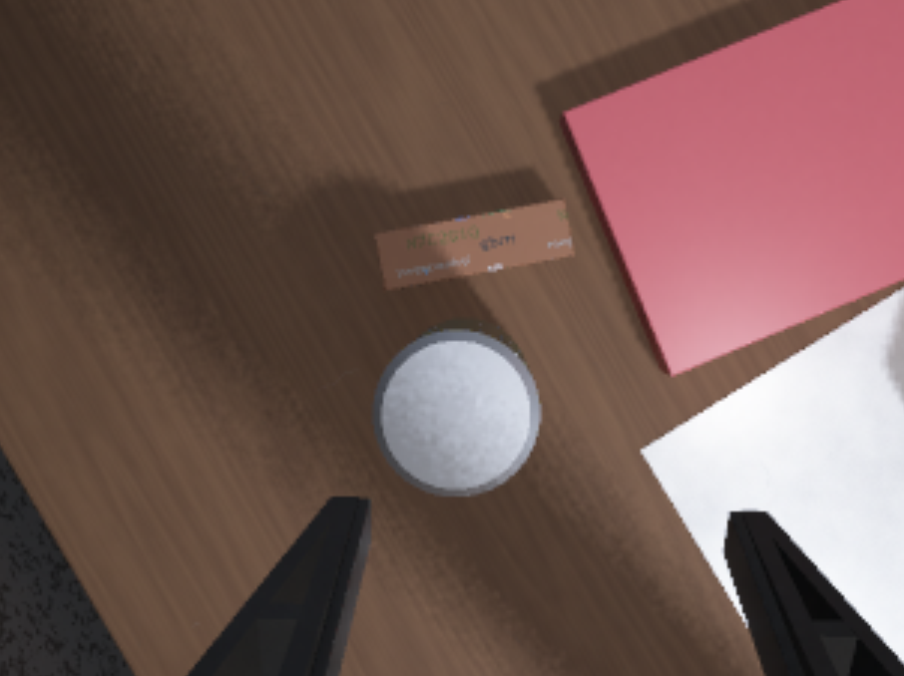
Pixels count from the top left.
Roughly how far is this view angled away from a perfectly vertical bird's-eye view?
4 degrees

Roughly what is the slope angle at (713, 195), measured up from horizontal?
0 degrees

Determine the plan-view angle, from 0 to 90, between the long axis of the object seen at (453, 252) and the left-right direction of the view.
11 degrees

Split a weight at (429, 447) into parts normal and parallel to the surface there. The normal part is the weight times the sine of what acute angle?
90 degrees

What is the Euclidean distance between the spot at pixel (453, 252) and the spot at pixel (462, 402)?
11 centimetres

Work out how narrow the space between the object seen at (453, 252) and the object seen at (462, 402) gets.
2 centimetres

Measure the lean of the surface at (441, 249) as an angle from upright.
90 degrees

